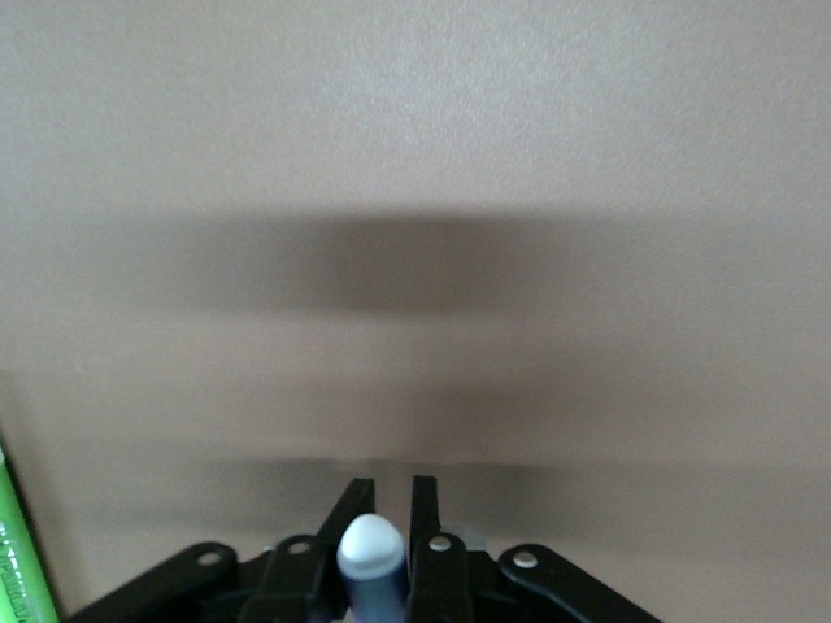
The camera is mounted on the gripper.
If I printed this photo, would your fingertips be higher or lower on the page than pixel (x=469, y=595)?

higher

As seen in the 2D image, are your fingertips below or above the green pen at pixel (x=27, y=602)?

above

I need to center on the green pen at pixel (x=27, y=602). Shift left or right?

left

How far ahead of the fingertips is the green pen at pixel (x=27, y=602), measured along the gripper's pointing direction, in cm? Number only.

1.2

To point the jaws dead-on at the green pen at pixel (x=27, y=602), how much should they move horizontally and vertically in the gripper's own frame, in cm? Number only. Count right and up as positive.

(-13.0, -4.1)

